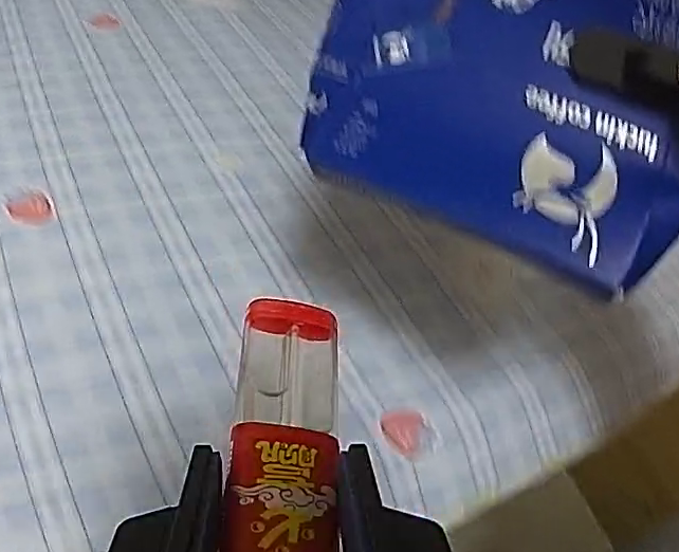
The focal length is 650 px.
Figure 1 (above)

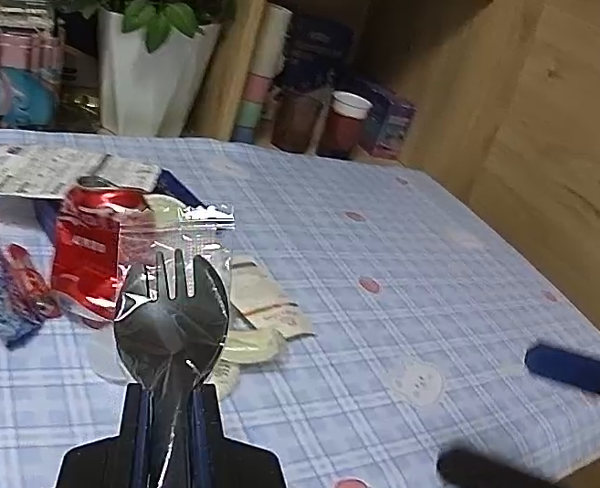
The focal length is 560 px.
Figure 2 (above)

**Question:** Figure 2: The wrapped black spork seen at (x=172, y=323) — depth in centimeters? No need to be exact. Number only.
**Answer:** 12

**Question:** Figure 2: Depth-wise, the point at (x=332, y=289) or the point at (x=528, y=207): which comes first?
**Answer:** point at (x=332, y=289)

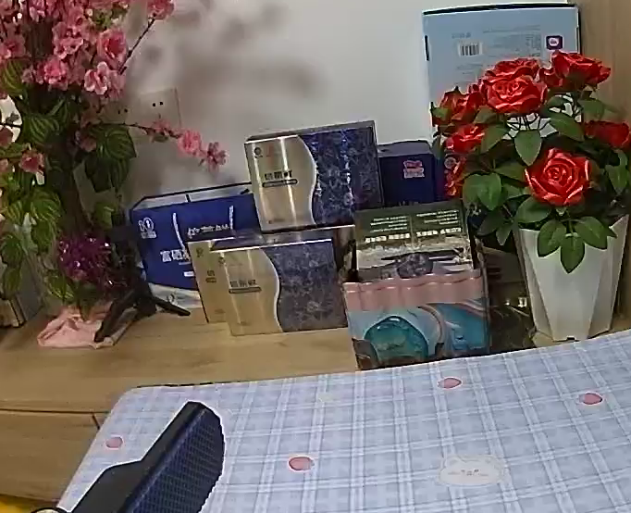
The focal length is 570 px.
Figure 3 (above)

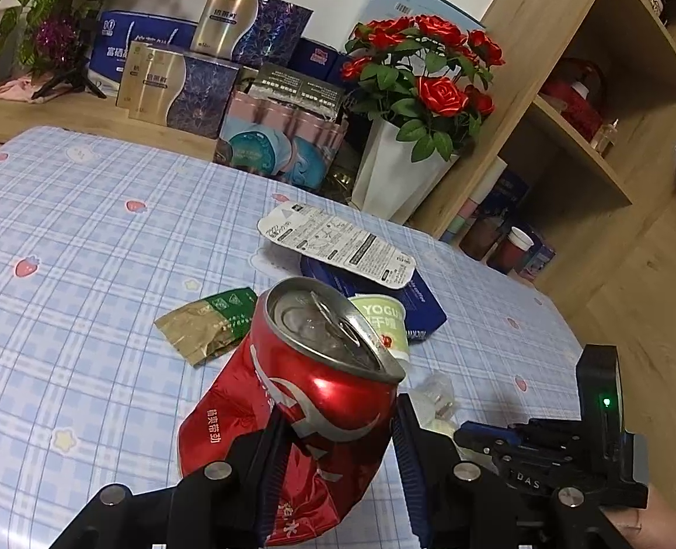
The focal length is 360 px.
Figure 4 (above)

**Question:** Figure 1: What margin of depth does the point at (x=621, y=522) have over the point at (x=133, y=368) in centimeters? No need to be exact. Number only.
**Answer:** 62

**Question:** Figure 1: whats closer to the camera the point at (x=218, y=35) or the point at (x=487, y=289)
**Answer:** point at (x=487, y=289)

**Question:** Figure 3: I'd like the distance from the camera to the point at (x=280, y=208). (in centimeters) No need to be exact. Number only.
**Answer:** 95

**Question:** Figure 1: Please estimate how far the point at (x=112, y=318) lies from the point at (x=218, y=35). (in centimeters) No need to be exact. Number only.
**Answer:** 34

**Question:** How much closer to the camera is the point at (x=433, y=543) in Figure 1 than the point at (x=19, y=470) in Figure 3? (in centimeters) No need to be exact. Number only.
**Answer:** 89

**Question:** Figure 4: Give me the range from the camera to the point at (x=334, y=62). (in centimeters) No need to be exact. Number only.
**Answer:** 70

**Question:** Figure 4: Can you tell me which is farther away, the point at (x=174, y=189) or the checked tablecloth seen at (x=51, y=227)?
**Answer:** point at (x=174, y=189)

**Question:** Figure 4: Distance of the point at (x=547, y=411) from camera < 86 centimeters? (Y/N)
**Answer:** Y

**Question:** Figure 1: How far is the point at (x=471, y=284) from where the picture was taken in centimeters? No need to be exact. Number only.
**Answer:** 41

